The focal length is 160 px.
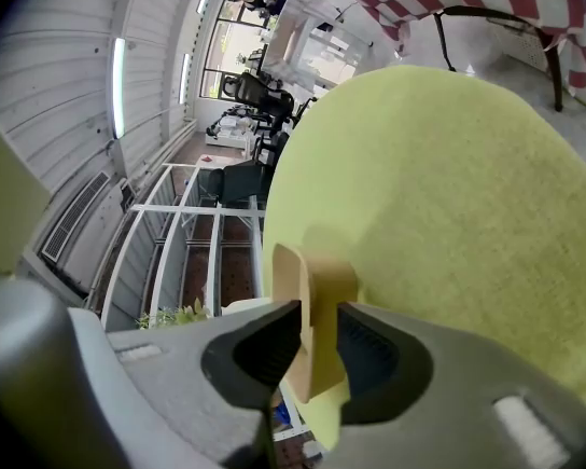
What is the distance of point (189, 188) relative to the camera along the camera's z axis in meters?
1.96

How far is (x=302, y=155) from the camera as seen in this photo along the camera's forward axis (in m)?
0.23

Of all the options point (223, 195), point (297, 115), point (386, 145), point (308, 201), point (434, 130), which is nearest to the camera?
point (434, 130)

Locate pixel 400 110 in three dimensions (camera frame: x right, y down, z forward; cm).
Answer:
(7.1, -8.5, 8.0)

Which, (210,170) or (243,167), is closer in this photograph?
(243,167)

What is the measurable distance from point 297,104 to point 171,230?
8.482ft

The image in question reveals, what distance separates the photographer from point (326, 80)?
3.570ft

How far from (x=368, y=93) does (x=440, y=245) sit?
13.3 cm

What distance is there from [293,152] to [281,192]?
0.298 ft

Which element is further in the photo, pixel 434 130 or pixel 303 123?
pixel 303 123

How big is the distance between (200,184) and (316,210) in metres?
3.00

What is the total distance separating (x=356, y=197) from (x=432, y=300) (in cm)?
9.7

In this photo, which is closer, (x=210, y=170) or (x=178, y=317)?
(x=178, y=317)

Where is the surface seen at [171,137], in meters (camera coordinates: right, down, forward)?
(-3.363, -2.517, 3.583)

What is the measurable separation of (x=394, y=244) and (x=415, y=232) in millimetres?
17

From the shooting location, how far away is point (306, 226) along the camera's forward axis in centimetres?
22.9

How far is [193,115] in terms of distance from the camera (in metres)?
4.23

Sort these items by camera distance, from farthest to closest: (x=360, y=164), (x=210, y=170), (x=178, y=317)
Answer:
1. (x=210, y=170)
2. (x=178, y=317)
3. (x=360, y=164)

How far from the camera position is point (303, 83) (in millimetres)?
1036

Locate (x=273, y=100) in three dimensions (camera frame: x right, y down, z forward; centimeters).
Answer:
(-28.6, -159.7, 164.2)

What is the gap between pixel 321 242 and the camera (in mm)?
191

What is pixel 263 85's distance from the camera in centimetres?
159.9

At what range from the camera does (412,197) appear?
84 millimetres
